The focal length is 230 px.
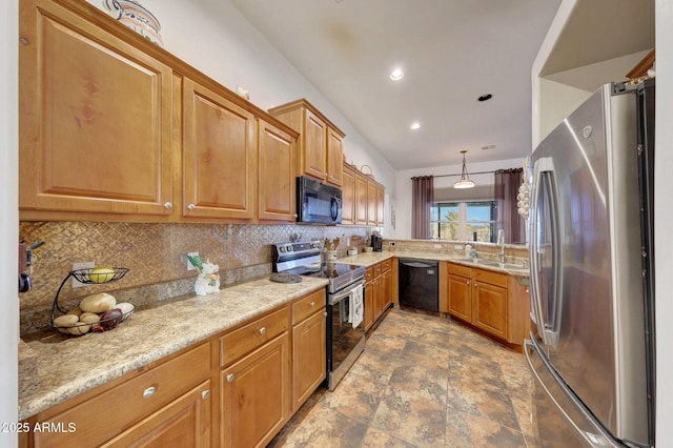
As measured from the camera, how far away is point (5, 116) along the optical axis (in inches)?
16.7

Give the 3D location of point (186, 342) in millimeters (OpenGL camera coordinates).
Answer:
(-573, -453, -865)

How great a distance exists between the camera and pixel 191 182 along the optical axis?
116cm

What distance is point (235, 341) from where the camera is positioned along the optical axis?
108 cm

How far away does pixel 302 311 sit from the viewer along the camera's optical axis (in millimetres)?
1544

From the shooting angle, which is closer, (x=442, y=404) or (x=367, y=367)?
(x=442, y=404)

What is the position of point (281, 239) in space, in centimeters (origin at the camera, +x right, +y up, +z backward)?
(-54, -15, -220)

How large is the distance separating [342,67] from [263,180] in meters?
1.64

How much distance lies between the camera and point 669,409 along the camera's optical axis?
1.74 feet

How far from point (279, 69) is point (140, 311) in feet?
7.47

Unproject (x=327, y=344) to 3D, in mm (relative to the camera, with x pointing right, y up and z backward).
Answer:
(-72, -968, -1817)

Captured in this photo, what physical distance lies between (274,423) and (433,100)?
3.57 metres

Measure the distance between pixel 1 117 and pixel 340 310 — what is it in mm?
1899

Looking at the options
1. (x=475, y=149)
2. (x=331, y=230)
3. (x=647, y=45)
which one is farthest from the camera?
(x=475, y=149)

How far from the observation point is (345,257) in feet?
11.5

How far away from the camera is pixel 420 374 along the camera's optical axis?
81.1 inches

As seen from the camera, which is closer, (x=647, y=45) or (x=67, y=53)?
(x=67, y=53)

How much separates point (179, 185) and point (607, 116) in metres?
1.68

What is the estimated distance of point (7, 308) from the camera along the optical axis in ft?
1.39

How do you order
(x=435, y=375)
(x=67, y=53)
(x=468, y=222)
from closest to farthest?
(x=67, y=53) → (x=435, y=375) → (x=468, y=222)

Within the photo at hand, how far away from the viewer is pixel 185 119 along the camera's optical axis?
1.14m

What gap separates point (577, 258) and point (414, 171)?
5.83 m

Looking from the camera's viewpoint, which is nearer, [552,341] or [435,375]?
[552,341]
